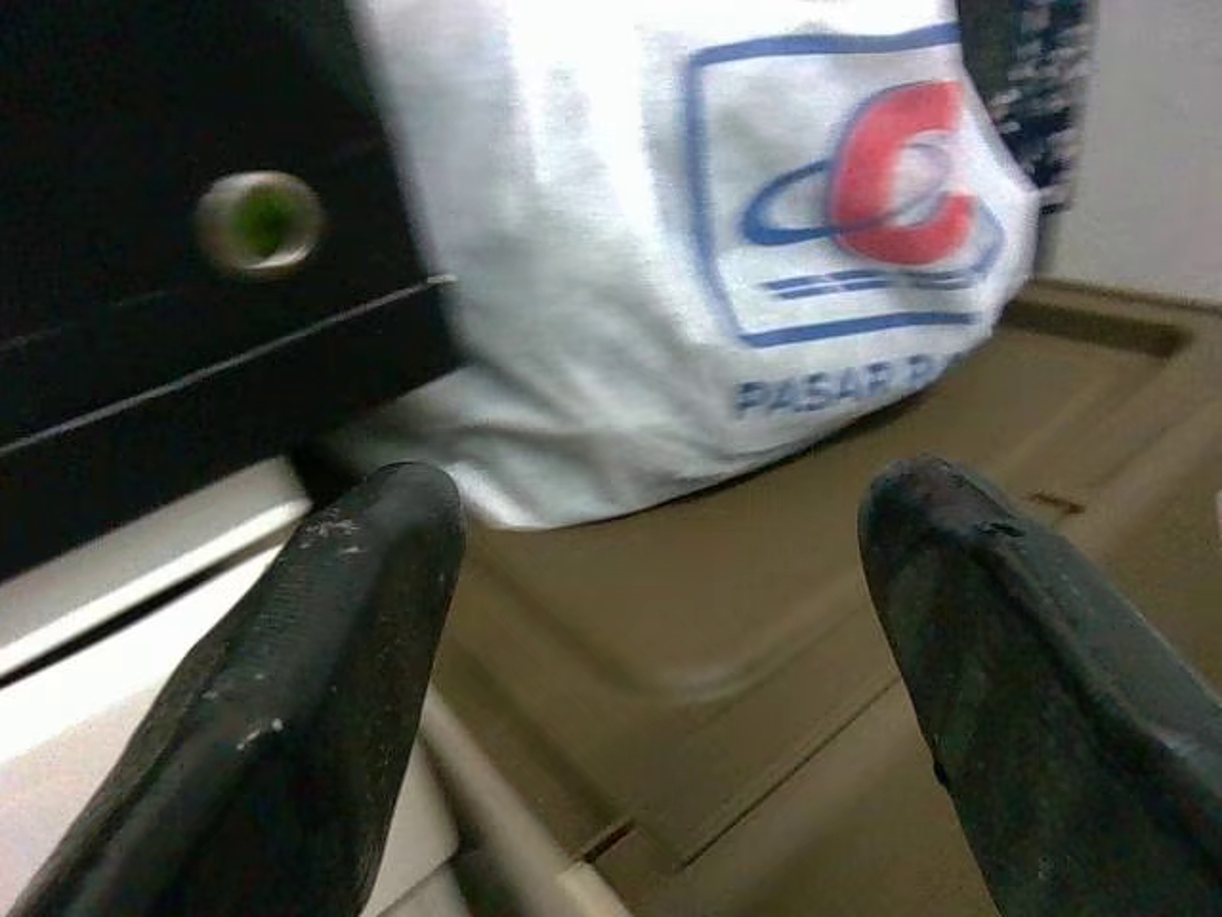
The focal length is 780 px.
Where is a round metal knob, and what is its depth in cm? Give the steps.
Pixel: (254, 218)
Opposite edges: (195, 224), (323, 224)
Span in the image = 323 - 195 = 128 px
True span ~ 3.1 cm
Depth = focal length * true span / span in the image = 780 * 3.1 / 128 = 18.9 cm
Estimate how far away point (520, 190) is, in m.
0.243
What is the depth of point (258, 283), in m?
0.204
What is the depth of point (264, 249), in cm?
20.2
